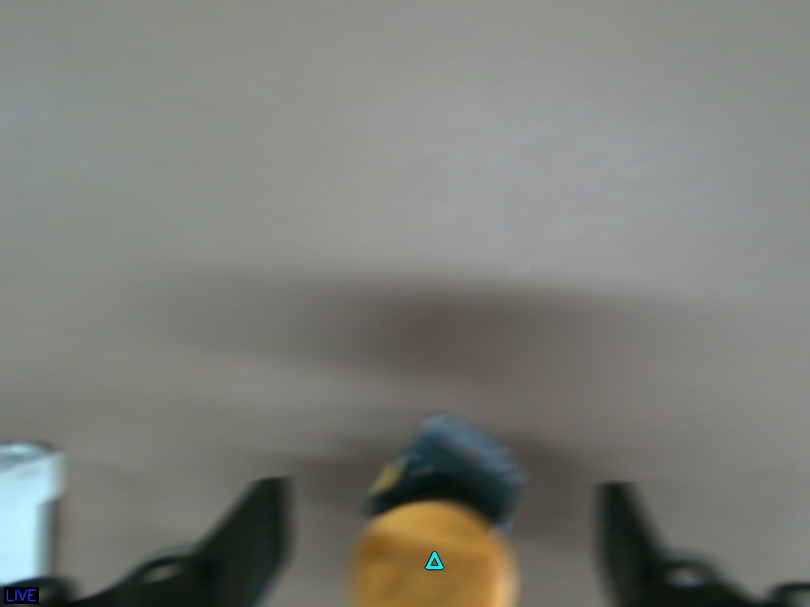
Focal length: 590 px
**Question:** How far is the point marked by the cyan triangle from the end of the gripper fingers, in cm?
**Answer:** 3.3

